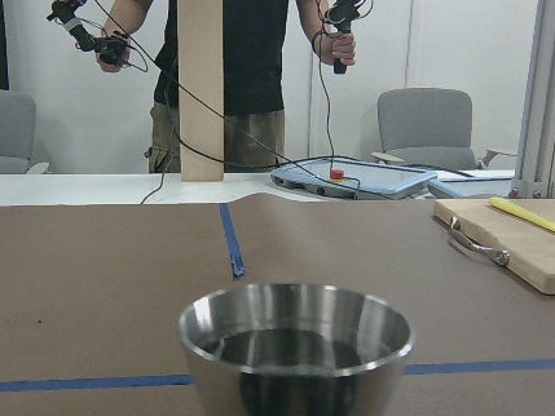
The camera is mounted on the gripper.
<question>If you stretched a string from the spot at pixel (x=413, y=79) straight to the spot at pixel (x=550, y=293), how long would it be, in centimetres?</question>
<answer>235.0</answer>
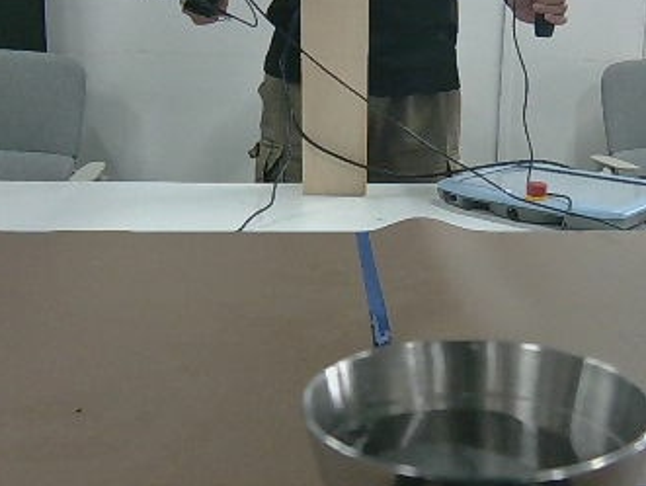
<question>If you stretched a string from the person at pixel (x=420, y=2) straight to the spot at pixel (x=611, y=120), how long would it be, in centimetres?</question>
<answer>105.5</answer>
